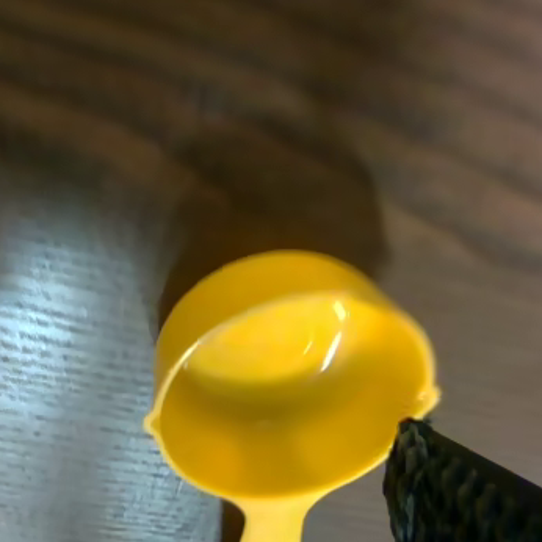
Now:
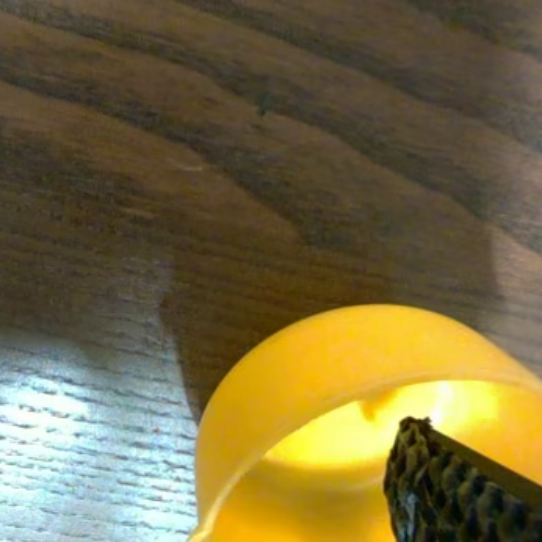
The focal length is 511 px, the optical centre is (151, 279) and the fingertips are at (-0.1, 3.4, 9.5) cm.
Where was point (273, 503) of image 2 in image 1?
[214, 409]
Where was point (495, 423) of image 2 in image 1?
[372, 343]
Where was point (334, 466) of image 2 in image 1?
[262, 379]
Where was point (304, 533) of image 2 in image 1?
[238, 436]
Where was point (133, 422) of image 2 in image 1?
[107, 349]
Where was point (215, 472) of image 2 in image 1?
[165, 364]
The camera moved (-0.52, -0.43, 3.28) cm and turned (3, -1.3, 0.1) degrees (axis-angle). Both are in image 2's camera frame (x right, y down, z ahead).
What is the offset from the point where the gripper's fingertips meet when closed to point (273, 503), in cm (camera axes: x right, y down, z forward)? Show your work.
In image 1: (214, 409)
Lens distortion: small
With the camera's turn undone = (214, 409) rotated by (-3, 1.3, -0.1) degrees = (227, 438)
Parallax in y = 438 - 503 = -65 px
Pixels from centre = 438 - 279 = 159 px
Depth = (focal length * move down - pixels from centre * move ahead) / parallax = (511 * (-0.43) - 159 * 3.28) / (-65) = (-219.73 - 521.52) / (-65) = -741.25 / (-65) = 11.4 cm
Right of the camera = (x - centre x) * depth / focal length = (273 - 151) * 11.4 / 511 = 2.7 cm
Down from the camera = (y - centre y) * depth / focal length = (503 - 279) * 11.4 / 511 = 5.0 cm
Offset = (right, down, depth) - fingertips = (2.7, 5.0, 11.4) - (-0.1, 3.4, 9.5) = (2.8, 1.6, 1.9) cm
Between the fingers? no
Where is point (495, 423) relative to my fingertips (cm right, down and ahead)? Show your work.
In image 1: (372, 343)
Lens distortion: small
With the camera's turn undone = (372, 343) rotated by (-3, 1.3, -0.1) degrees = (388, 371)
Parallax in x = 388 - 495 = -107 px
Pixels from centre = 388 - 151 = 237 px
Depth = (focal length * move right - pixels from centre * move ahead) / parallax = (511 * (-0.52) - 237 * 3.28) / (-107) = (-265.72 - 777.36) / (-107) = -1043.08 / (-107) = 9.7 cm
Right of the camera = (x - centre x) * depth / focal length = (495 - 151) * 9.7 / 511 = 6.5 cm
Down from the camera = (y - centre y) * depth / focal length = (423 - 279) * 9.7 / 511 = 2.7 cm
Offset = (right, down, depth) - fingertips = (6.5, 2.7, 9.7) - (-0.1, 3.4, 9.5) = (6.6, -0.7, 0.2) cm
Between the fingers? no
